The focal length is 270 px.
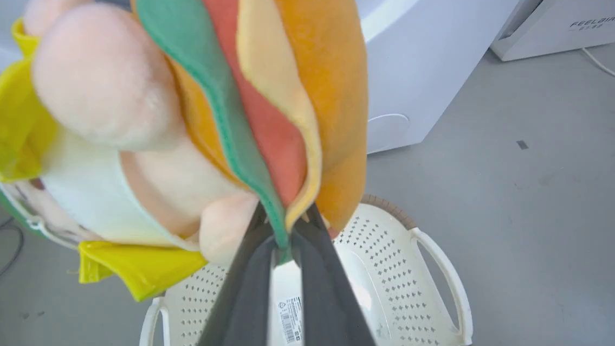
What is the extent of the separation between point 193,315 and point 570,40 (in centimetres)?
90.5

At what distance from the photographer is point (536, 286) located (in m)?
0.42

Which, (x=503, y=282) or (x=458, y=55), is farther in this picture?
(x=503, y=282)

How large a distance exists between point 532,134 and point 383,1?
1.675 ft

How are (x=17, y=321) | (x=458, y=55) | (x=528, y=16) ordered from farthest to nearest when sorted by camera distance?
(x=528, y=16), (x=17, y=321), (x=458, y=55)

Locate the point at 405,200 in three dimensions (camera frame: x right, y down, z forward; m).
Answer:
(0.174, 0.051, 0.491)

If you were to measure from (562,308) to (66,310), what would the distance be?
77.7cm

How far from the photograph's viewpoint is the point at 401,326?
0.37 m

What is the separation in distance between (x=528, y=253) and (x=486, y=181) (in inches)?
5.37

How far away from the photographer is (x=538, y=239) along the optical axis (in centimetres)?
46.1

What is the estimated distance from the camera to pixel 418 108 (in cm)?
39.6

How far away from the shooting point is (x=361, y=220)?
358mm

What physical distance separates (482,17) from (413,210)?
308mm

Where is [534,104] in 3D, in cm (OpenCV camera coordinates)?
(50.5, -15.3, 60.3)

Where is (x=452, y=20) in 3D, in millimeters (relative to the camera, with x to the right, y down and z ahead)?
(145, -153, 270)

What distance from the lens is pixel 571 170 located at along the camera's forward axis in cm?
52.7

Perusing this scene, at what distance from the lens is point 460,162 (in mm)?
532

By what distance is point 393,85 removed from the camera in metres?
0.34

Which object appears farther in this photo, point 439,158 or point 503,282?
point 439,158

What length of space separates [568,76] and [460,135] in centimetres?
36.1

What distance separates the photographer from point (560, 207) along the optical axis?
48.8cm

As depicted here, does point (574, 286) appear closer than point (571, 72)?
Yes

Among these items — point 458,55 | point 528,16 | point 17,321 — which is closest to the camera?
point 458,55
